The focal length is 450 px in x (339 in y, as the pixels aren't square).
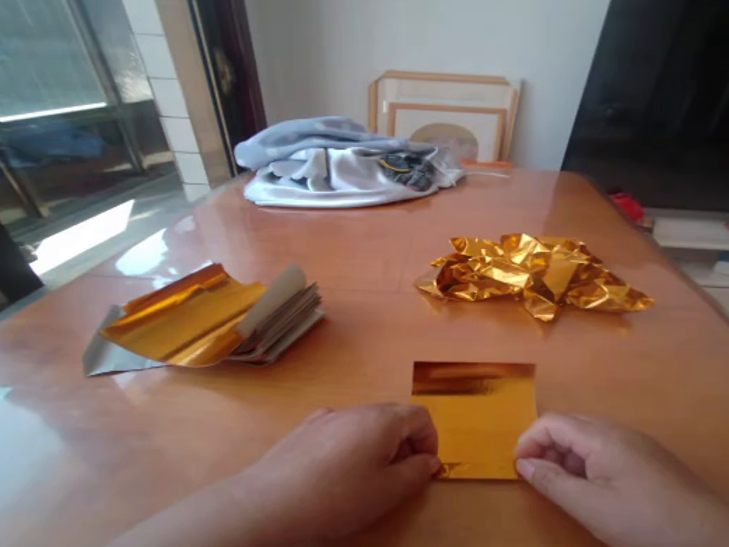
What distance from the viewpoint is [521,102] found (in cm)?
142.3

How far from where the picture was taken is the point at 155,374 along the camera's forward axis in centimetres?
44.1

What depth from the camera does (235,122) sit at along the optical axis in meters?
1.347

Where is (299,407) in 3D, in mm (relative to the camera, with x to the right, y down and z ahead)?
(-51, 147, 382)

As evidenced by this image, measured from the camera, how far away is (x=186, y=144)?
1.519 meters

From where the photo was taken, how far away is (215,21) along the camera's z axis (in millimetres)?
1166

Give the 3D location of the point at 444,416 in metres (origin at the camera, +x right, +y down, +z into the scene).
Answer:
(0.123, 0.288, 0.664)

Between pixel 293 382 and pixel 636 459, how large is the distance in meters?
0.280

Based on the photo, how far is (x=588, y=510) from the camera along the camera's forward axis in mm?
236

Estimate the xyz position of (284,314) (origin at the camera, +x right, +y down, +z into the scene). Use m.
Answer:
(-0.071, 0.051, 0.428)

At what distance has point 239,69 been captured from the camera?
128.2cm

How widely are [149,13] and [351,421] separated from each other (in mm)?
1465

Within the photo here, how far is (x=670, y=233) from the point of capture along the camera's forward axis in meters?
1.280

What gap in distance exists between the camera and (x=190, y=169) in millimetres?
1583

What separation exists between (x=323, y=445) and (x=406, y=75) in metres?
1.534
